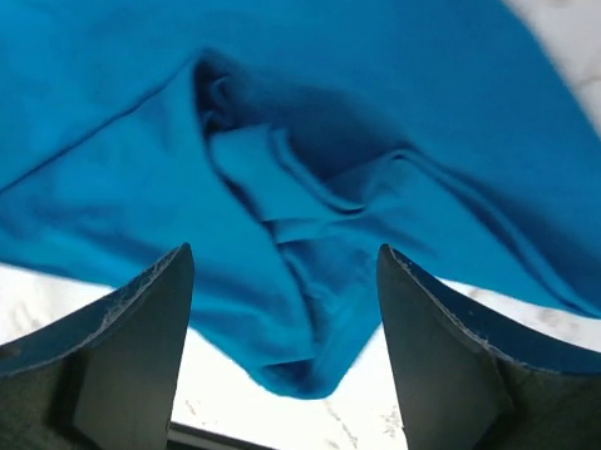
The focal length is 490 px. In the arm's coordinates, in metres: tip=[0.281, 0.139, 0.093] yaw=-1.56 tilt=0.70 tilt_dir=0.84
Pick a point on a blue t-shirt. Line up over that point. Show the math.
Blue t-shirt: at (305, 202)
Going straight down, the gripper lands at: (352, 200)
Gap right in the image ≈ -0.021 m
Gap up in the image ≈ -0.005 m
Image right, in the arm's axes = (cos(yaw), sin(yaw)) = (cos(-1.56), sin(-1.56)) = (0.011, -1.000)
Image up, in the arm's axes = (-sin(yaw), cos(yaw)) = (1.000, 0.011)
Move = gap right * image right + gap up * image up = -0.021 * (0.011, -1.000) + (-0.005) * (1.000, 0.011) = (-0.005, 0.021) m
Target = tip + move = (0.281, 0.139) + (-0.005, 0.021) = (0.276, 0.160) m
Length of the move = sqrt((-0.005)^2 + 0.021^2) = 0.022 m
Already lined up (within 0.02 m)? 0.022 >= 0.02, so no
